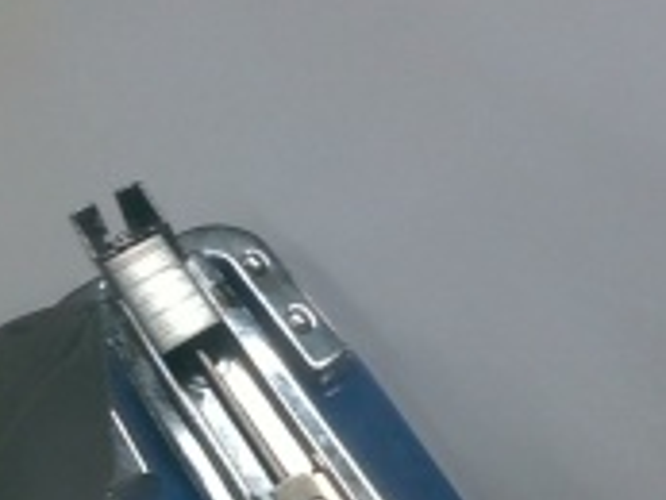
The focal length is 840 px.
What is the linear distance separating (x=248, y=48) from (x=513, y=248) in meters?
0.10

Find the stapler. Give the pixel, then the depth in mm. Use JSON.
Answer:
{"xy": [313, 486], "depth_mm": 131}

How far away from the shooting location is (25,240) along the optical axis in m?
0.21

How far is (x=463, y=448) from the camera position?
166mm

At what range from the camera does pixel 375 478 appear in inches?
5.97

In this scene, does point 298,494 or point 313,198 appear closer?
point 298,494

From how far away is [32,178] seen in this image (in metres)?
0.22

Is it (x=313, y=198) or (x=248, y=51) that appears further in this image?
(x=248, y=51)

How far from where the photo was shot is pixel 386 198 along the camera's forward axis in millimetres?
206

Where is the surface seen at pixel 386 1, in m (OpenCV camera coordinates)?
(0.016, -0.073, 0.252)

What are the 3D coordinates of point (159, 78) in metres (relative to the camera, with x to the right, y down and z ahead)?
(-0.048, -0.048, 0.239)

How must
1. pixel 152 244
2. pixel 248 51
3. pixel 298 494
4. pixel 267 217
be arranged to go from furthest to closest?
pixel 248 51 → pixel 267 217 → pixel 152 244 → pixel 298 494

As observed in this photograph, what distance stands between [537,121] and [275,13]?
0.283ft

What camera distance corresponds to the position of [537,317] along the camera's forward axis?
7.17 inches

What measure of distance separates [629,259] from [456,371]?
50 mm

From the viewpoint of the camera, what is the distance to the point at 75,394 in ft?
0.27

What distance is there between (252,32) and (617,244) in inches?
4.82

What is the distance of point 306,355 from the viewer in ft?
0.54
